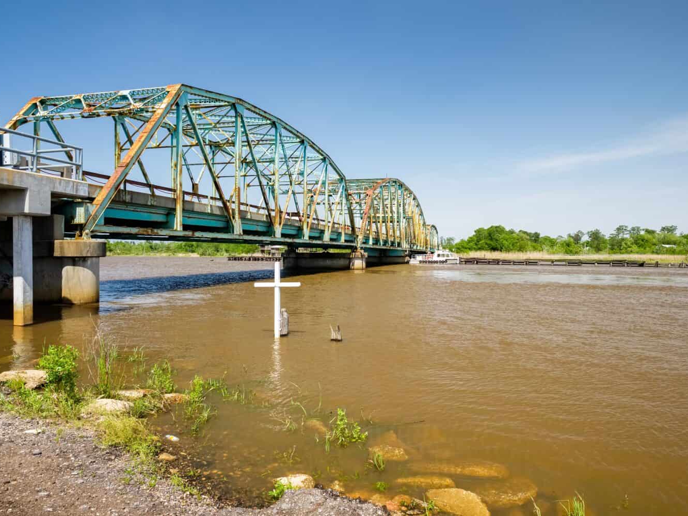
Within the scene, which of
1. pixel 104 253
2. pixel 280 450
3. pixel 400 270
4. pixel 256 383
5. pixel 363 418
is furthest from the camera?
pixel 400 270

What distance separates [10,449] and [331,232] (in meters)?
56.0

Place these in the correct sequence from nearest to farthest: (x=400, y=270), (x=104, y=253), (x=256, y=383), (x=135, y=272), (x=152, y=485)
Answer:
(x=152, y=485)
(x=256, y=383)
(x=104, y=253)
(x=135, y=272)
(x=400, y=270)

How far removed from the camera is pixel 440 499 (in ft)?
15.1

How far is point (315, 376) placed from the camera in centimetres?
916

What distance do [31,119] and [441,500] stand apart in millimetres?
29361

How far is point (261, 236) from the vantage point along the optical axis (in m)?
34.8

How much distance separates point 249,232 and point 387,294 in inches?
587

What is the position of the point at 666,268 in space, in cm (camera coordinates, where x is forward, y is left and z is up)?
(7477, -5844, -183)

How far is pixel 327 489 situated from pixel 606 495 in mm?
3276

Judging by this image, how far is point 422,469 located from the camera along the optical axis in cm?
530

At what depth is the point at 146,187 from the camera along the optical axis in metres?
22.3

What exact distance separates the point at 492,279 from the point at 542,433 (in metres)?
40.3

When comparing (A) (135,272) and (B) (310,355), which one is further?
(A) (135,272)

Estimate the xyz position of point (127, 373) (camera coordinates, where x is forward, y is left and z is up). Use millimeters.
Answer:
(8915, 4512, -2411)

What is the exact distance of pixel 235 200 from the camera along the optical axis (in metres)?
30.2

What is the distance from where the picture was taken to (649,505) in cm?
463

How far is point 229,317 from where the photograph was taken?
1733cm

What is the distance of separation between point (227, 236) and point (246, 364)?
20.4 m

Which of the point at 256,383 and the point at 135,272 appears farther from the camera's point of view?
the point at 135,272

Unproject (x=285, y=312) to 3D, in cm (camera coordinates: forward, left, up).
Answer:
(1319, 181, -170)

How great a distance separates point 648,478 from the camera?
5.22 metres
